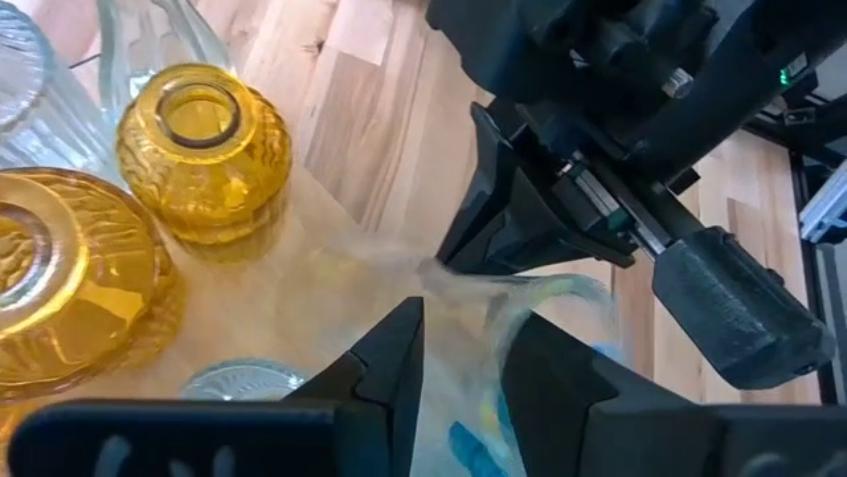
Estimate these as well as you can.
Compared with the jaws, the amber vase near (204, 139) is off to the left.
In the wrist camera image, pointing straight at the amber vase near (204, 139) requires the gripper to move up.
